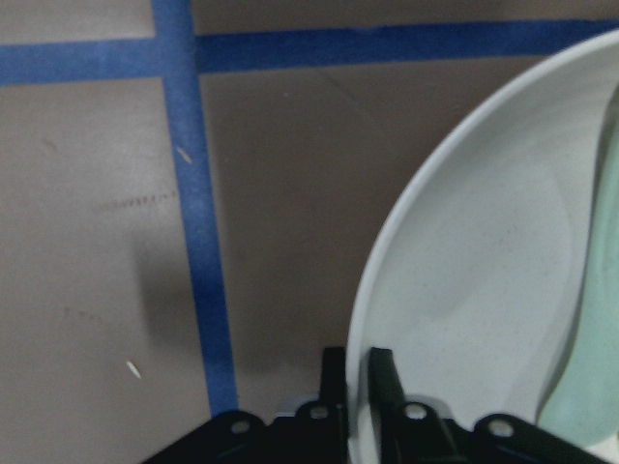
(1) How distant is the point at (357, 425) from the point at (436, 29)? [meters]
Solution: 0.130
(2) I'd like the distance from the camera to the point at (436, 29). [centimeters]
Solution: 13.9
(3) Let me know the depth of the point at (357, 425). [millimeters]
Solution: 148
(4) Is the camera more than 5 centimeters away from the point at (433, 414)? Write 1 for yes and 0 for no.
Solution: 1
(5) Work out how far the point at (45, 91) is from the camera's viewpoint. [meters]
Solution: 0.122
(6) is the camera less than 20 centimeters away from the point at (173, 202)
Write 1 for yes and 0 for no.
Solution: 1
